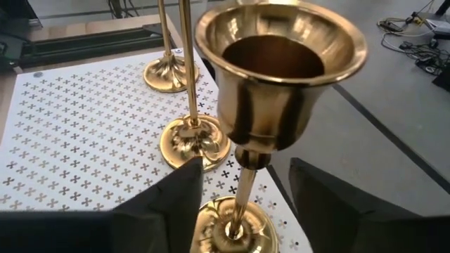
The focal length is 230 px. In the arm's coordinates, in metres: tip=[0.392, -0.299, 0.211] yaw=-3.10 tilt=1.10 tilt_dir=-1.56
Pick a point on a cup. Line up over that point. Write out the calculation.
Cup: pixel (282, 67)
Spot straight below the gripper: (247, 166)
Error right in the image ≈ 0.001 m
Error up in the image ≈ -0.005 m, after correcting for the viewing angle (in raw pixels, the point is above the landing spot)
Image right, in the arm's axes = (cos(yaw), sin(yaw)) = (cos(-3.10), sin(-3.10)) = (-0.999, -0.042)
Image up, in the arm's axes = (-sin(yaw), cos(yaw)) = (0.042, -0.999)
Move = error right × image right + error up × image up = 0.001 × (-0.999, -0.042) + (-0.005) × (0.042, -0.999) = (-0.001, 0.005) m
Target = tip + move = (0.392, -0.299) + (-0.001, 0.005) = (0.391, -0.294) m
Length of the move = √((-0.001)² + 0.005²) = 0.005 m
Lined up to begin with (within 0.02 m)? 0.005 < 0.02, so yes
